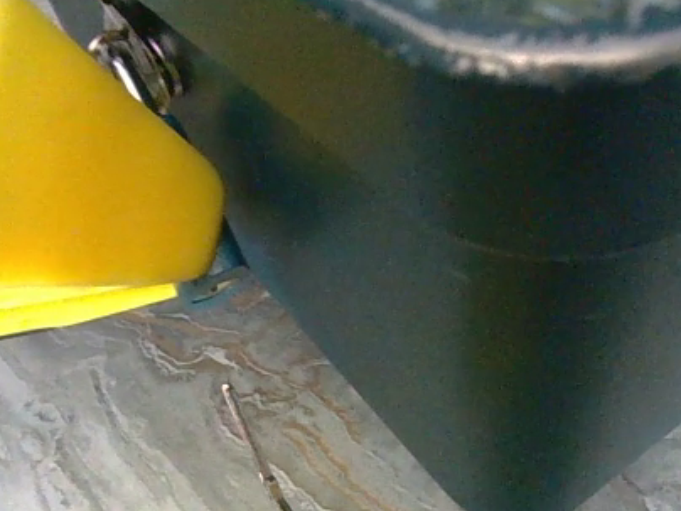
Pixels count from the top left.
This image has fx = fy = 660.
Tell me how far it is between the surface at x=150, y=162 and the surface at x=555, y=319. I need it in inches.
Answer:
2.0
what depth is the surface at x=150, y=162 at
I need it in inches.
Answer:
3.2
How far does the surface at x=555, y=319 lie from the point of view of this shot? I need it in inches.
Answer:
2.4
